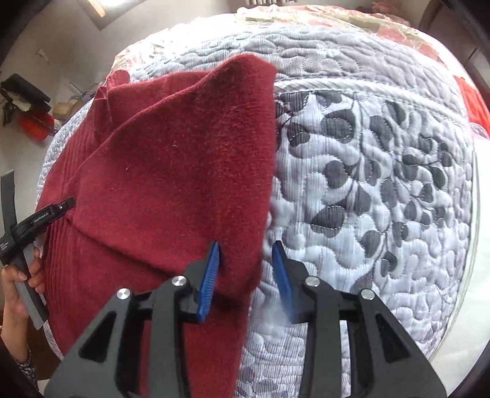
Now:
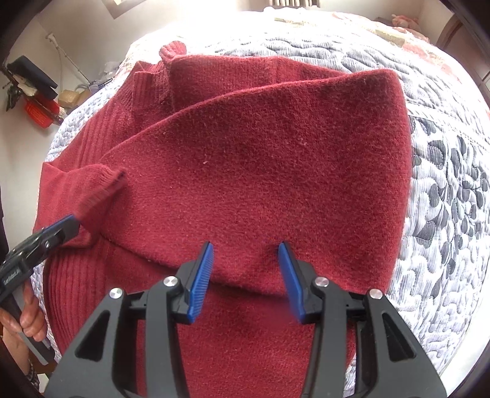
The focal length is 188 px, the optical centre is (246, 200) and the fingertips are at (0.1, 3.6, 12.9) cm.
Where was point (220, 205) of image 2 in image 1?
[134, 199]
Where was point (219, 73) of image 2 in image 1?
[134, 98]
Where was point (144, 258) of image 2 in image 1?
[96, 241]
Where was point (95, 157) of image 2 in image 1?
[73, 171]
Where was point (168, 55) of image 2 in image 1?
[108, 86]
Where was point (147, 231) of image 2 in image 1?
[97, 221]
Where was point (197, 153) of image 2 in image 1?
[123, 162]
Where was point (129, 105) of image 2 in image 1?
[92, 127]
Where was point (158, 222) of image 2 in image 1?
[103, 214]
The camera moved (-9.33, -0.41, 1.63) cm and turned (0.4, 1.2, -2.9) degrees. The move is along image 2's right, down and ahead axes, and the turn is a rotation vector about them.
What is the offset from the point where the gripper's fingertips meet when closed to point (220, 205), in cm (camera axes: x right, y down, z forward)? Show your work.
In image 1: (134, 199)
Lens distortion: too large to triangulate
Estimated depth ≈ 13.6 cm
Right of the camera = (x - centre x) * depth / focal length = (220 - 246) * 13.6 / 188 = -1.9 cm
Down from the camera = (y - centre y) * depth / focal length = (205 - 200) * 13.6 / 188 = 0.4 cm
Offset = (right, down, depth) - fingertips = (-1.9, 0.4, 13.6) - (0.1, 3.6, 12.9) = (-2.0, -3.2, 0.7) cm
Between the fingers? no
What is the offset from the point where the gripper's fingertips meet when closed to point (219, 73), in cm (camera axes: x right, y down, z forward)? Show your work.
In image 1: (134, 98)
Lens distortion: too large to triangulate
Estimated depth ≈ 13.6 cm
Right of the camera ≈ -2.3 cm
Down from the camera ≈ -11.1 cm
Offset = (right, down, depth) - fingertips = (-2.3, -11.1, 13.6) - (0.1, 3.6, 12.9) = (-2.4, -14.7, 0.7) cm
Between the fingers? no
